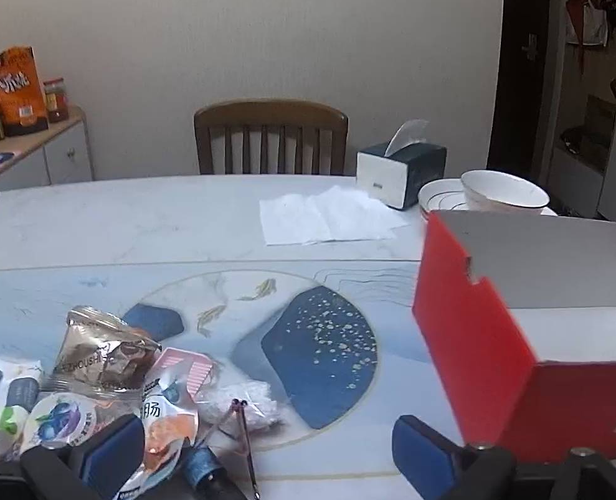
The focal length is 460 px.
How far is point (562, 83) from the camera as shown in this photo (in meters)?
2.73

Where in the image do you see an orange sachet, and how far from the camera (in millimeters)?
(167,430), 276 millimeters

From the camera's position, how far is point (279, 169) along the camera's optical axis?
143.0cm

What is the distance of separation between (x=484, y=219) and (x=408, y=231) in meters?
0.21

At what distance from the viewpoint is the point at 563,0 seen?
2453 millimetres

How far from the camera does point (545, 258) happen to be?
17.20 inches

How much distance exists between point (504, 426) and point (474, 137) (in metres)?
1.36

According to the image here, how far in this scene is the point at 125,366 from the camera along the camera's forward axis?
31.8cm

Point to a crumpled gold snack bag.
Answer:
(108, 355)

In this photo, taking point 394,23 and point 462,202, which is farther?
point 394,23

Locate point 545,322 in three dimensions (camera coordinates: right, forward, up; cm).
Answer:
(25.3, 44.2, -6.9)

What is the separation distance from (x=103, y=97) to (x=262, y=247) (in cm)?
106.1

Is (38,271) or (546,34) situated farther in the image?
(546,34)

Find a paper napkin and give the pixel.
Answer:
(332, 215)

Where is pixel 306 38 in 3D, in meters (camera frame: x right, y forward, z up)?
(0.006, 1.285, 0.632)

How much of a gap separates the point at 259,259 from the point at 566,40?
309.3 centimetres

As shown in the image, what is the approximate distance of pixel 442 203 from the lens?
606mm

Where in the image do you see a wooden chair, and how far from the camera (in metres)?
(270, 137), 1.406 metres

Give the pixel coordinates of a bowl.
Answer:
(500, 193)

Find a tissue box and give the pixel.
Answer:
[400,168]

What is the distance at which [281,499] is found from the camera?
10.36 inches

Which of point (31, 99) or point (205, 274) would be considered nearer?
point (205, 274)

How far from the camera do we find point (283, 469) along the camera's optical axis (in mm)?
285
